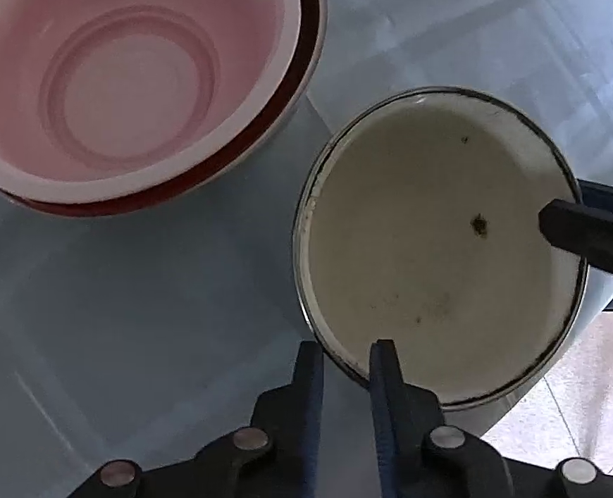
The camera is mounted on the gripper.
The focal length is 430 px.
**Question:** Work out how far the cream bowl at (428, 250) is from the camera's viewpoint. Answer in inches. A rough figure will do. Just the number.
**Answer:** 7

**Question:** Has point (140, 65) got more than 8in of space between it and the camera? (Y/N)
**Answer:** N

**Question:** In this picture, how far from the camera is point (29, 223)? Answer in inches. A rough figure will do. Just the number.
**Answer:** 6

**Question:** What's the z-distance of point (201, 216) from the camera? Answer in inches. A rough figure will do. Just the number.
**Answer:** 7

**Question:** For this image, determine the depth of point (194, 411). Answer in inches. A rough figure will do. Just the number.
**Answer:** 6

